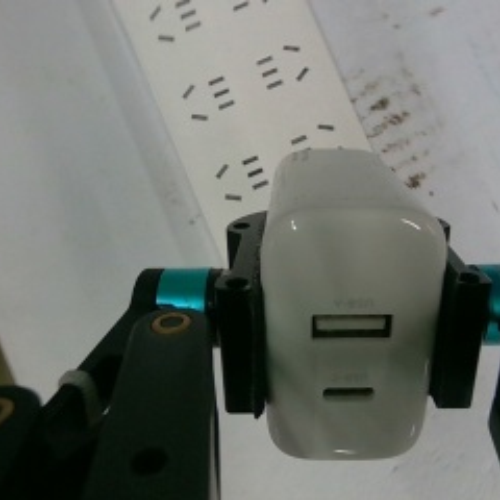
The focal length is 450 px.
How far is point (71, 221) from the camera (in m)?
0.242
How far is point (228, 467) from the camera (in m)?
0.238
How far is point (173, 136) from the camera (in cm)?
21.6
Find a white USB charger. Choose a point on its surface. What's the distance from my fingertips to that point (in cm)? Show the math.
Where the fingertips would meet: at (324, 276), depth ≈ 11.2 cm
White USB charger: at (351, 313), depth ≈ 8.2 cm
Forward = object depth - fingertip depth = 8.2 - 11.2 = -3.0 cm
Right of the fingertips ≈ 0.2 cm
Down from the fingertips ≈ 0.5 cm
Total distance = √(forward² + right² + down²) = √((-3.0)² + 0.2² + 0.5²) = 3.0 cm
